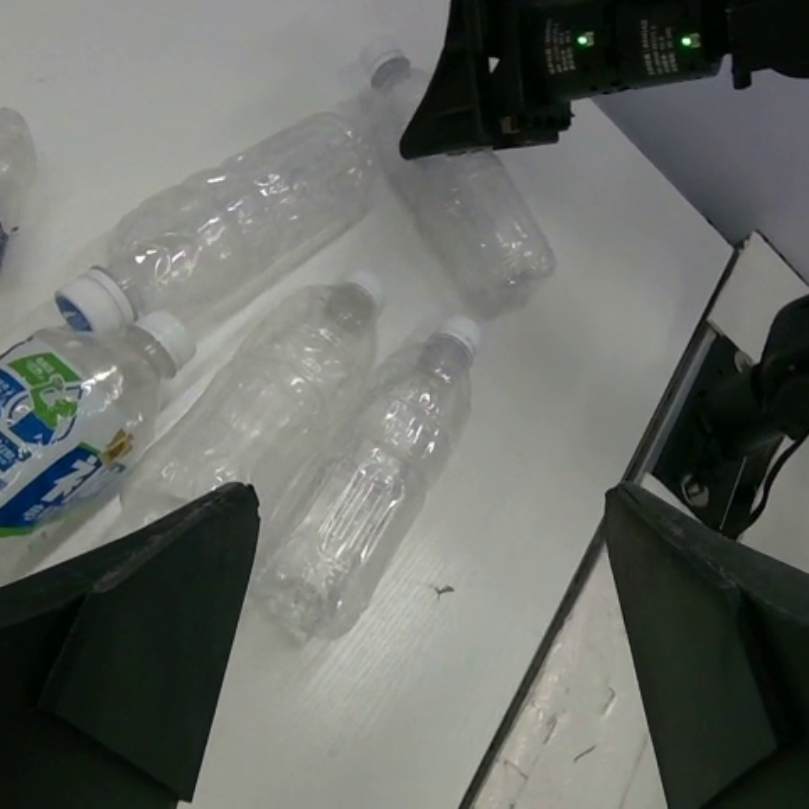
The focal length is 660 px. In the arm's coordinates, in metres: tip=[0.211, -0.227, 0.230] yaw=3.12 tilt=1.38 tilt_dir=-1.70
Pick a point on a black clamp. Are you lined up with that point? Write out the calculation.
Black clamp: pixel (772, 396)
Spot straight below the gripper: (234, 627)
Gap right in the picture ≈ 0.347 m
Gap up in the picture ≈ 0.175 m
Picture right, in the arm's axes = (cos(yaw), sin(yaw)) = (cos(3.12), sin(3.12)) = (-1.000, 0.022)
Picture up, in the arm's axes = (-sin(yaw), cos(yaw)) = (-0.022, -1.000)
Move = gap right · picture right + gap up · picture up = 0.347 · (-1.000, 0.022) + 0.175 · (-0.022, -1.000) = (-0.351, -0.167) m
New position = tip + move = (0.211, -0.227) + (-0.351, -0.167) = (-0.140, -0.394) m
Distance to move = √((-0.351)² + (-0.167)²) = 0.389 m
Lined up (within 0.02 m)? 0.389 ≥ 0.02, so no
